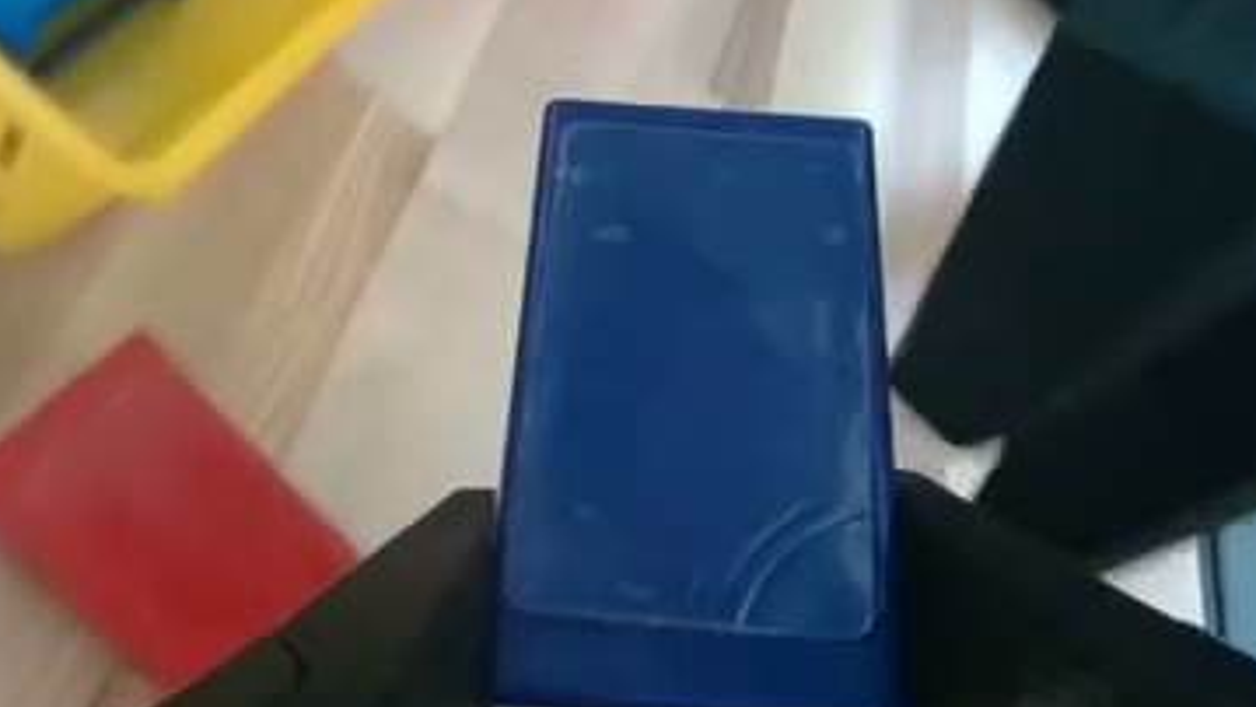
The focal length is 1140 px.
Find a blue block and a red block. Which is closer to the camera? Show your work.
Blue block: pixel (694, 544), depth ≈ 9.8 cm
Red block: pixel (127, 491), depth ≈ 16.9 cm
Depths: 9.8 < 16.9
Answer: blue block
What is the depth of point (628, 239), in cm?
11.1
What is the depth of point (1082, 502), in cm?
12.4
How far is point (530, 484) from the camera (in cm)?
10.1
